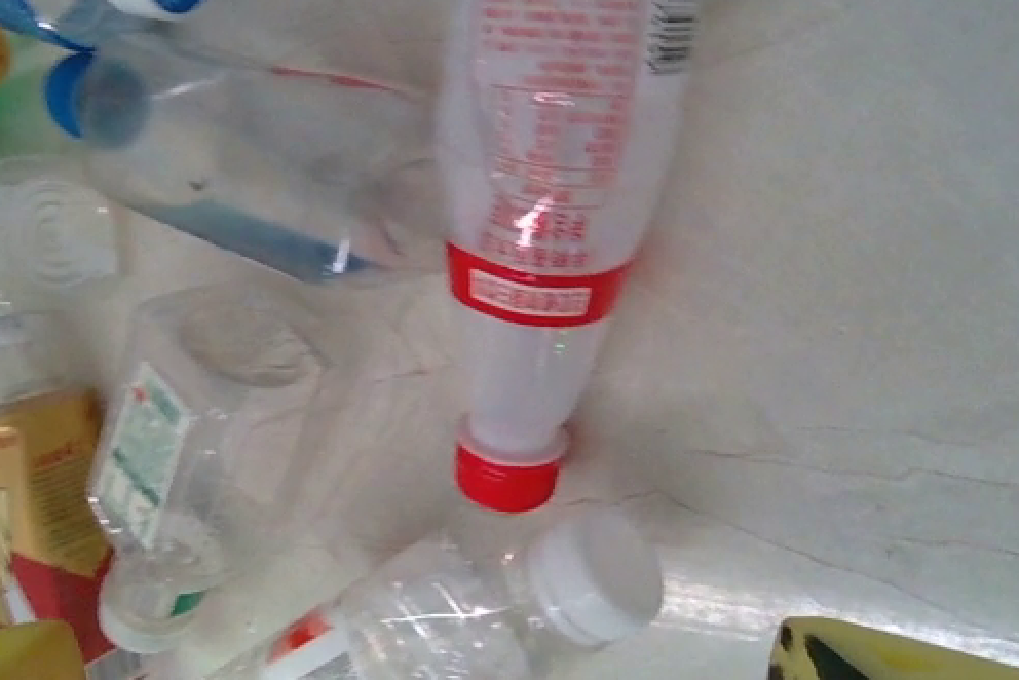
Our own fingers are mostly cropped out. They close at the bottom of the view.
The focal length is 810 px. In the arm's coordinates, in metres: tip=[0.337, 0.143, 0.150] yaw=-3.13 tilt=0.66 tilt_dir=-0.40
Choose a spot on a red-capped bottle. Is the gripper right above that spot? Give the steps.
Red-capped bottle: pixel (565, 171)
Spot straight below the gripper: (743, 400)
Gap right in the picture ≈ -0.025 m
Gap up in the picture ≈ 0.056 m
Picture right, in the arm's axes = (cos(yaw), sin(yaw)) = (cos(-3.13), sin(-3.13)) = (-1.000, -0.012)
Picture up, in the arm's axes = (-sin(yaw), cos(yaw)) = (0.012, -1.000)
Move = gap right · picture right + gap up · picture up = -0.025 · (-1.000, -0.012) + 0.056 · (0.012, -1.000) = (0.026, -0.056) m
New position = tip + move = (0.337, 0.143) + (0.026, -0.056) = (0.363, 0.087) m
Distance to move = √(0.026² + (-0.056)²) = 0.062 m
Lined up (within 0.02 m)? 0.062 ≥ 0.02, so no
